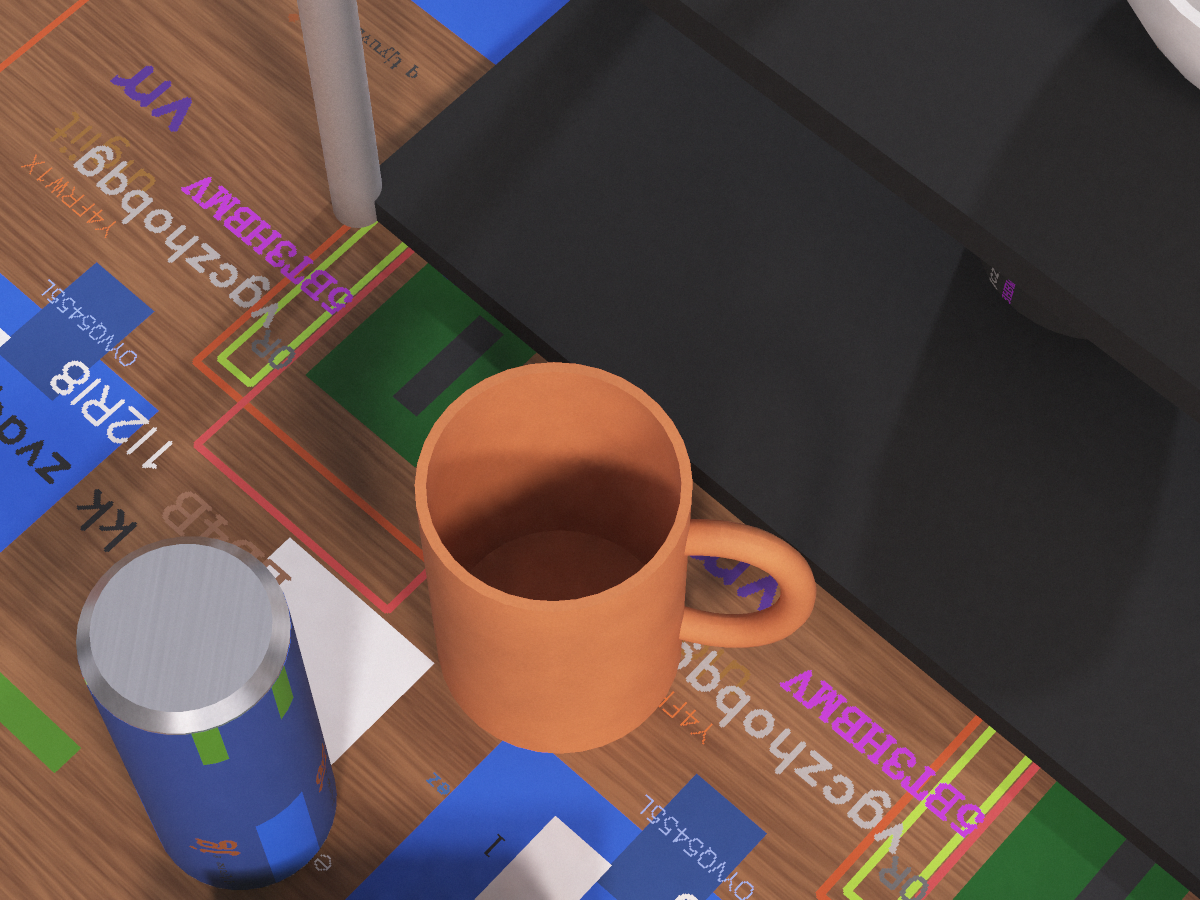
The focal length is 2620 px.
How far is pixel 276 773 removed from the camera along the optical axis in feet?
2.24

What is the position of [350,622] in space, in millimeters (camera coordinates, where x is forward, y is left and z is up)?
(791, 75, -52)

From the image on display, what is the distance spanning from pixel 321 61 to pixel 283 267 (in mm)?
95

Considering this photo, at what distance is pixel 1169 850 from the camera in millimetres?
746

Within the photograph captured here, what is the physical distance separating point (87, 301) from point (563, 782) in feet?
0.74

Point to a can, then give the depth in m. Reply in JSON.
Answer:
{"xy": [210, 709], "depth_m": 0.636}

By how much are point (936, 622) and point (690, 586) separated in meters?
0.07

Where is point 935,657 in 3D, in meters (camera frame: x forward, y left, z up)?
(0.773, -0.099, -0.061)

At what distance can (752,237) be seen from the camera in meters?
0.84

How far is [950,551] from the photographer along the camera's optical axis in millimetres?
789

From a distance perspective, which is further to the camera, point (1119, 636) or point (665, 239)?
point (665, 239)

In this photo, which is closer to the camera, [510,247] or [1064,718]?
[1064,718]

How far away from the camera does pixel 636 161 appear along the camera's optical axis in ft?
2.79

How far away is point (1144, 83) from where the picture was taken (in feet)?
1.96

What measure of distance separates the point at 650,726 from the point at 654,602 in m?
0.08

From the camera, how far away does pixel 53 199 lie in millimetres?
860

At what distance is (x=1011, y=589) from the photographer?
0.78 m

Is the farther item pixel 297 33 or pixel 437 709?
pixel 297 33
